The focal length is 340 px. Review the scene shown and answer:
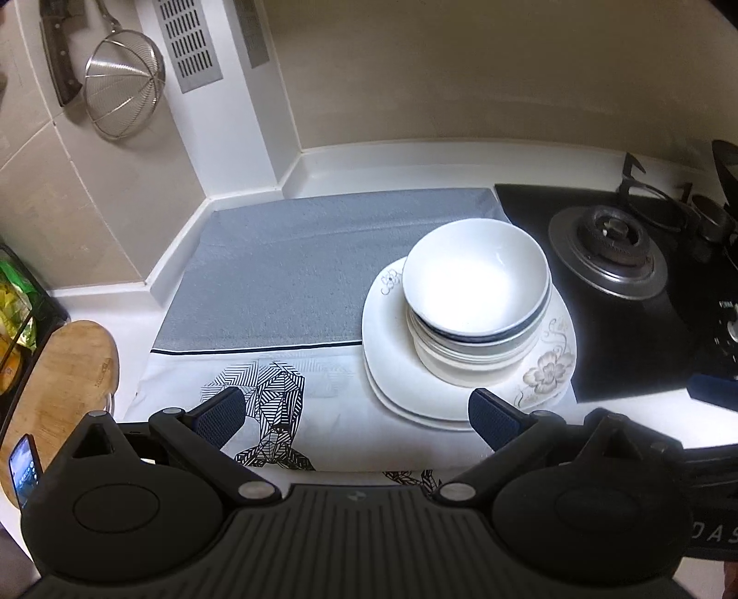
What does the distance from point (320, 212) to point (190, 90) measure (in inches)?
11.89

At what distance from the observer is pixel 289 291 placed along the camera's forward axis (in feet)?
1.44

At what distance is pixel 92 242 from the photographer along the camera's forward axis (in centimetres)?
37.3

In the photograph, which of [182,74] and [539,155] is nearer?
[182,74]

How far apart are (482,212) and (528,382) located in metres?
0.30

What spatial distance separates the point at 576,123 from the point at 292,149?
562 mm

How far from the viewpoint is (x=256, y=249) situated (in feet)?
1.66

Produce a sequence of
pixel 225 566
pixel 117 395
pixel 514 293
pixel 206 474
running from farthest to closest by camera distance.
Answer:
pixel 117 395
pixel 514 293
pixel 206 474
pixel 225 566

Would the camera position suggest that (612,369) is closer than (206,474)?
No

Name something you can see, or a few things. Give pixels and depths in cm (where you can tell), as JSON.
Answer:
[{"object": "cleaver", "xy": [60, 60]}, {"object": "wire strainer", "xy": [122, 83]}, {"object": "grey mat", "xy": [286, 272], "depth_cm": 46.3}, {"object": "white kitchen counter", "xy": [415, 161], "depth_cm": 61.3}, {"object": "wooden board", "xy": [60, 373]}, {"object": "flowered plates", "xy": [544, 369], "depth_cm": 28.3}]

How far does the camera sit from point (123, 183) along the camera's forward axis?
1.198ft

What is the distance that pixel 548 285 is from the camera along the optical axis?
231 millimetres

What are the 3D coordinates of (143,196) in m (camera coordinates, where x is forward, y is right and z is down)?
(0.407, -0.318, -0.165)

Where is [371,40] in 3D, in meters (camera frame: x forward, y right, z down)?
(0.454, 0.016, -0.458)

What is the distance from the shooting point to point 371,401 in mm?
319

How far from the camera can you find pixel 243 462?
0.29 m

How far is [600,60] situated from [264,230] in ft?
2.30

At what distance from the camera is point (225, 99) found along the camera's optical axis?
42.5 cm
